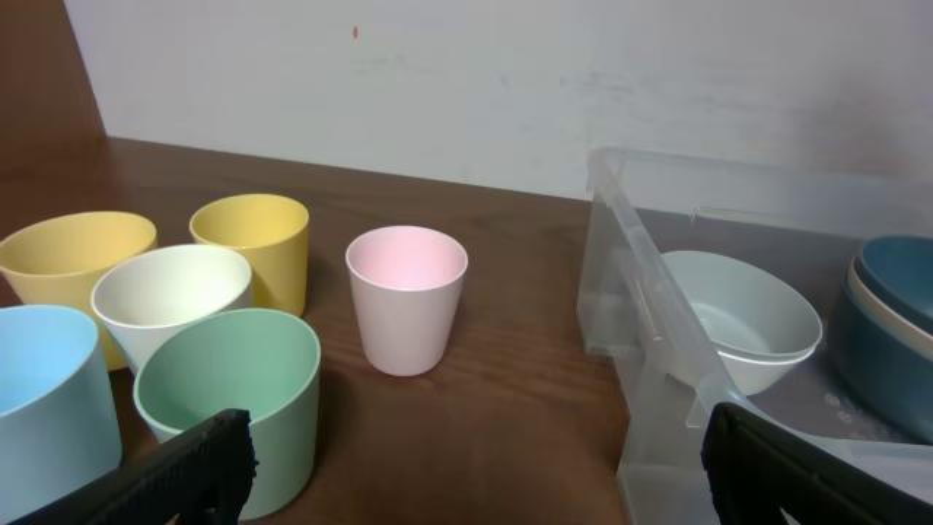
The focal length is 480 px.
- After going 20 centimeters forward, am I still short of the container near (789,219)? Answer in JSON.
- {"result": true}
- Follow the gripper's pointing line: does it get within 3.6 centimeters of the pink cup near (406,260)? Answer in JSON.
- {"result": false}
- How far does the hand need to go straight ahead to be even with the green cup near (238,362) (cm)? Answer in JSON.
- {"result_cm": 13.3}
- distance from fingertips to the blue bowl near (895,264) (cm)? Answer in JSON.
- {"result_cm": 38.2}
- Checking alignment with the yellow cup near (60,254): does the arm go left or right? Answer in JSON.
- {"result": "left"}
